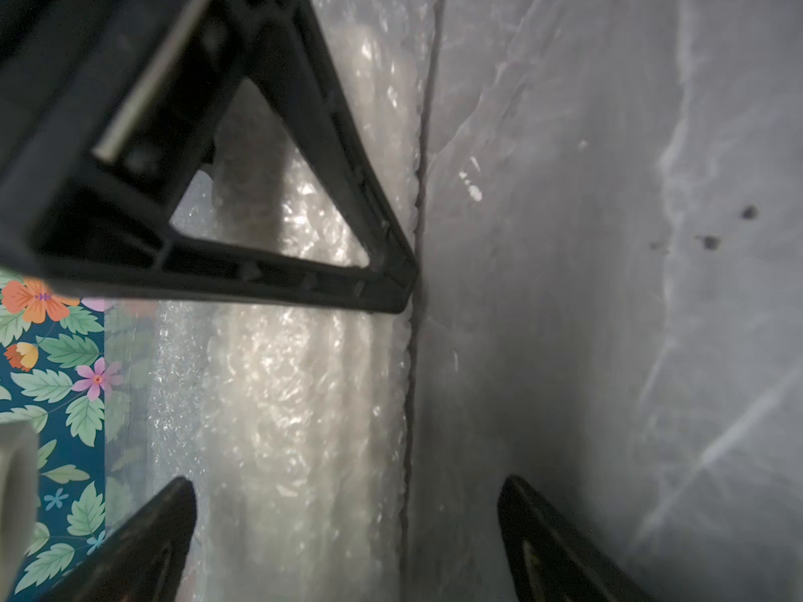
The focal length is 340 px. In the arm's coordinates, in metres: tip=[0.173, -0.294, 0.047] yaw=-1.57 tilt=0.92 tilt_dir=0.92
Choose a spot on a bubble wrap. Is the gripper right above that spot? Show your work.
Bubble wrap: at (260, 402)
Where the gripper would land: (387, 475)
Offset right in the image ≈ -0.020 m
Offset up in the image ≈ 0.023 m
Image right, in the arm's axes = (cos(yaw), sin(yaw)) = (cos(-1.57), sin(-1.57)) = (0.001, -1.000)
Image up, in the arm's axes = (-sin(yaw), cos(yaw)) = (1.000, 0.001)
Move = offset right · image right + offset up · image up = -0.020 · (0.001, -1.000) + 0.023 · (1.000, 0.001) = (0.023, 0.020) m
Target = tip + move = (0.173, -0.294) + (0.023, 0.020) = (0.196, -0.274) m
Distance to move = √(0.023² + 0.020²) = 0.030 m
Lined up (within 0.02 m)? 0.030 ≥ 0.02, so no
